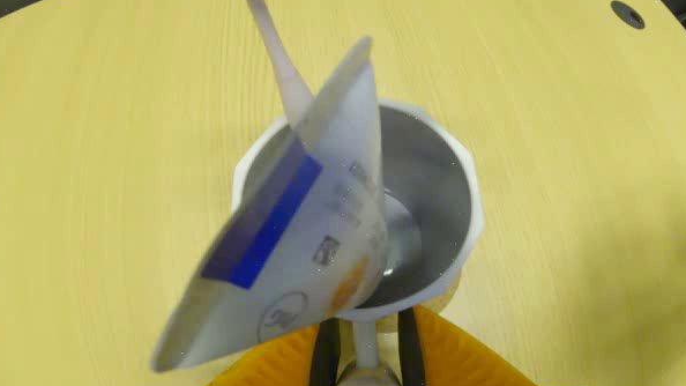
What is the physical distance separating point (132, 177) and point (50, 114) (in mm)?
145

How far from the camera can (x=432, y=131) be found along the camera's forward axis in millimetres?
117

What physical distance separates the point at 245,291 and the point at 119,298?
23.9 cm

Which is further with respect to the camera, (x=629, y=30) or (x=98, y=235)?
(x=629, y=30)

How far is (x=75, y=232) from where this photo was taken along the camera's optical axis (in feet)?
0.774

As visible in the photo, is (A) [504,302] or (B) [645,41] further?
(B) [645,41]

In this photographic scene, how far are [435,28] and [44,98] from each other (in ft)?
1.352

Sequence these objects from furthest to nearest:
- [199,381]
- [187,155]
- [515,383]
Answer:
[187,155] > [199,381] > [515,383]

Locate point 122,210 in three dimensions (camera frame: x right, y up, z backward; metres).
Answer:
(-0.168, -0.020, -0.244)

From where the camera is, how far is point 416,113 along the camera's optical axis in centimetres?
11.6

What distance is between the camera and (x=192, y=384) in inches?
8.04

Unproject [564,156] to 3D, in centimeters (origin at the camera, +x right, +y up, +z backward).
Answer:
(18.7, 3.0, -26.8)

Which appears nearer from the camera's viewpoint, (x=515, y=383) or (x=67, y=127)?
(x=515, y=383)

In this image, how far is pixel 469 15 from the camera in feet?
1.035

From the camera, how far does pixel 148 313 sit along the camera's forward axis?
221 millimetres

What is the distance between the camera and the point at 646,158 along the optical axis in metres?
0.266

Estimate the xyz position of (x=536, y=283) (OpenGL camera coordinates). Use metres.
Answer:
(0.139, -0.079, -0.234)

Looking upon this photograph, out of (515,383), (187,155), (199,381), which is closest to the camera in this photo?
(515,383)

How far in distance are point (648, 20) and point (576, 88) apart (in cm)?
28.4

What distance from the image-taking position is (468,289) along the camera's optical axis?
0.233 meters

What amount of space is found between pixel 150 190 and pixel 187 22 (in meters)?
0.197

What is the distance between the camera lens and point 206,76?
0.926 ft

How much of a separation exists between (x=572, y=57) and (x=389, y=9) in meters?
0.202
